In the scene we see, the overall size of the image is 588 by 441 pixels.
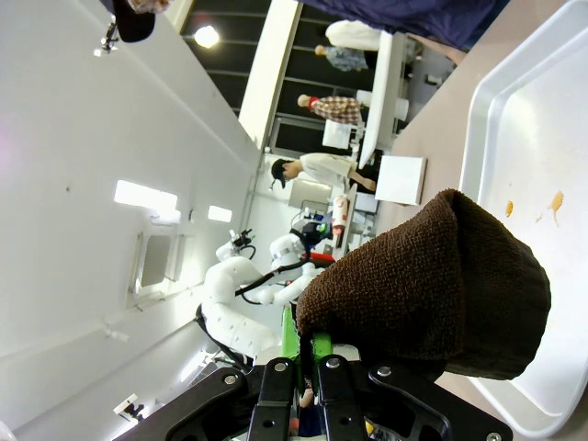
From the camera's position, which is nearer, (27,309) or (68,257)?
(27,309)

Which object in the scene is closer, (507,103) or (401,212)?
(507,103)

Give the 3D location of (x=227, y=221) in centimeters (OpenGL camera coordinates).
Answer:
(-101.6, 8.2, -506.3)

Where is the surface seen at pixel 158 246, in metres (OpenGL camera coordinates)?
(-1.336, -0.191, -3.136)

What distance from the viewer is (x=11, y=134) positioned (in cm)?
123.6

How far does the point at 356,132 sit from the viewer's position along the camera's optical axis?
15.495 feet

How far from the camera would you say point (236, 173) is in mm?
5086

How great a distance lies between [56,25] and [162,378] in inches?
147.66

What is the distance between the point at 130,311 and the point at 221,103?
264.6 centimetres

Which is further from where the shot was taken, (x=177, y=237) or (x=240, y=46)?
(x=240, y=46)

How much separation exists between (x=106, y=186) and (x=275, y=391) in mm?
2521

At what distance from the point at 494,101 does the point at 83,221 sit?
2.354 metres

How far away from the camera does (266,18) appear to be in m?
5.033

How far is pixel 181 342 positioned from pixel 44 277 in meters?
2.652

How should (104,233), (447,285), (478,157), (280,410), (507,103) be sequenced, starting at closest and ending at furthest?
(280,410)
(447,285)
(507,103)
(478,157)
(104,233)

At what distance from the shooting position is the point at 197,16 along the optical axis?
4899 mm

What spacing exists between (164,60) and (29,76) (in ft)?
4.649

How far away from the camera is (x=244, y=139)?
509.7 centimetres

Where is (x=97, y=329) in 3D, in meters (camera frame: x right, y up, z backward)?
(-1.550, -0.806, -2.262)

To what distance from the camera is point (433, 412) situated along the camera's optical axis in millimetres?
75

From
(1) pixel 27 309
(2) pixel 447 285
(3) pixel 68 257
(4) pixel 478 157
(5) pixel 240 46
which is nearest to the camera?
(2) pixel 447 285

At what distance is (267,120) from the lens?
5275 mm

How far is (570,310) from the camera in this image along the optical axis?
7.57 inches
